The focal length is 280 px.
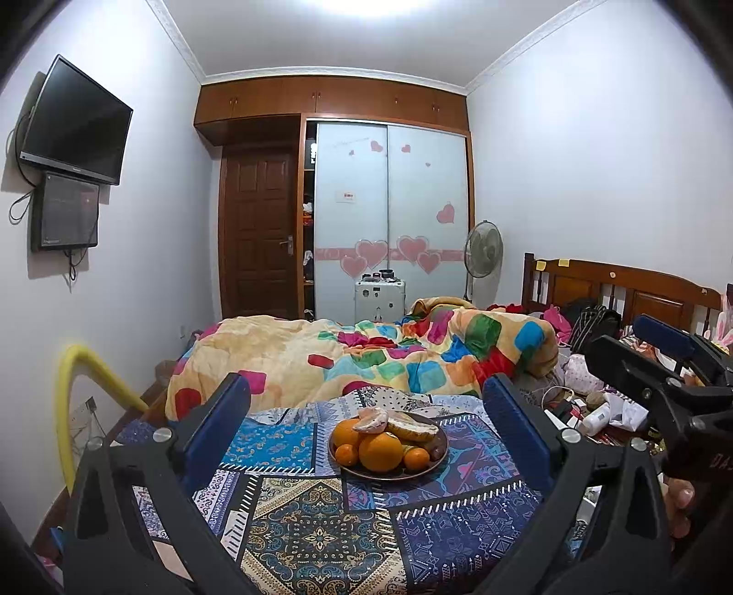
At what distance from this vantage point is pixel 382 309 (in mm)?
1994

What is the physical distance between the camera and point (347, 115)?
6.717 ft

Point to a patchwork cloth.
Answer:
(321, 540)

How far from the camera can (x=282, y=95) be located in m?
1.913

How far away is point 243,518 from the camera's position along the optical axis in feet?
0.807

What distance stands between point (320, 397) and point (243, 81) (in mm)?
2667

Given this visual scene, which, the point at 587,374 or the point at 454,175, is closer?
the point at 587,374

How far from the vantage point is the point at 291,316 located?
2.791m

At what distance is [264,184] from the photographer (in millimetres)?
2604

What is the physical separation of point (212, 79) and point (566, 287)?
10.633 ft

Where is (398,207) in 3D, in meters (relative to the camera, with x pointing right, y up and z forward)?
(0.265, 0.738, 2.289)

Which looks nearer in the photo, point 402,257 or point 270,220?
point 402,257

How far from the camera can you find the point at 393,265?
2.353 m

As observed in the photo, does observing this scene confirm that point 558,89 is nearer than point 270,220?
Yes

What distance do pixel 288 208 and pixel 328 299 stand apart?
1089 millimetres

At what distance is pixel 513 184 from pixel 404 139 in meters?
1.025

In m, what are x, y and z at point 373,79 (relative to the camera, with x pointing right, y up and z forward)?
(0.057, 1.963, 2.017)

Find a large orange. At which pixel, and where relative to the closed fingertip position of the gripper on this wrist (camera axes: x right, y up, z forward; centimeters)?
(380, 452), offset (1.9, -18.0, 21.1)

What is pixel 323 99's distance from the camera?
198.3cm

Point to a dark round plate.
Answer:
(393, 474)
